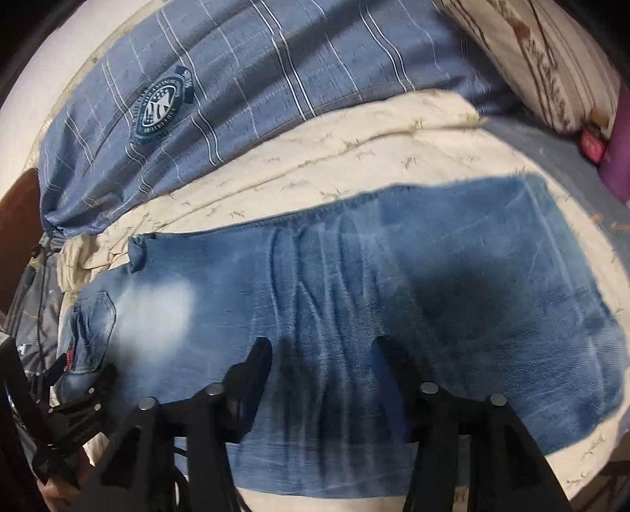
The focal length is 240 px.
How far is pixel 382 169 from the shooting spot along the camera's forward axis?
18.7 cm

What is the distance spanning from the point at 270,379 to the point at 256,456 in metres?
0.05

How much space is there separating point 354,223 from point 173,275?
17.3cm

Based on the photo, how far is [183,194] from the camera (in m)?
0.33

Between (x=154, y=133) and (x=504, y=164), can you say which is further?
(x=154, y=133)

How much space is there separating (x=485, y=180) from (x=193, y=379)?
0.23 metres

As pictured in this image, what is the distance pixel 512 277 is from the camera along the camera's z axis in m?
0.10

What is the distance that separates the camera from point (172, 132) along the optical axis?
0.29 m

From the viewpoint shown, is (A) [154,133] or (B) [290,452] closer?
(B) [290,452]

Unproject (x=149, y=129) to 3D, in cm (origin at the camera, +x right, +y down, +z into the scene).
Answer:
(-29.3, -25.6, 28.0)

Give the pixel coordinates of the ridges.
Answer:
[315,284]

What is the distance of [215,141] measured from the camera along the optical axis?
0.32m

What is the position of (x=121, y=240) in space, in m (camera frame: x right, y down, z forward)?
(-0.396, -0.074, 0.358)

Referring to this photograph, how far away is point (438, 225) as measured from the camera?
0.406 feet

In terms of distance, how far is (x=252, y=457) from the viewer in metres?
0.11

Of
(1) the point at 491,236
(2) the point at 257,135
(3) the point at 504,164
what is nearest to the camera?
(1) the point at 491,236

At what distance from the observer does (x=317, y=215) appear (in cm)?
17.3

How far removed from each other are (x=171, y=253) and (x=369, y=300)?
0.20 meters
